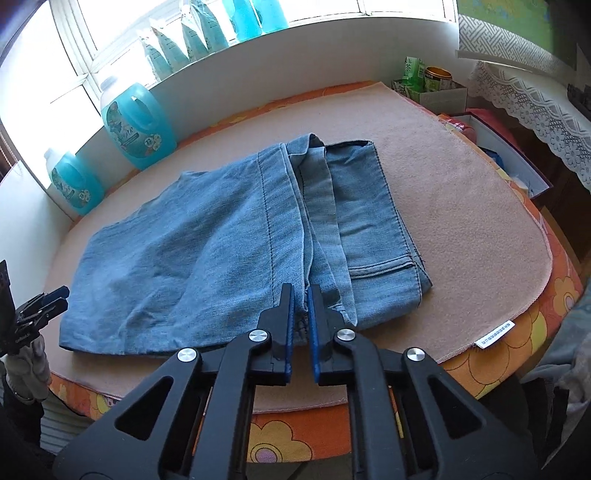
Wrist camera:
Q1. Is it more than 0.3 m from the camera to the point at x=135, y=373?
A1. No.

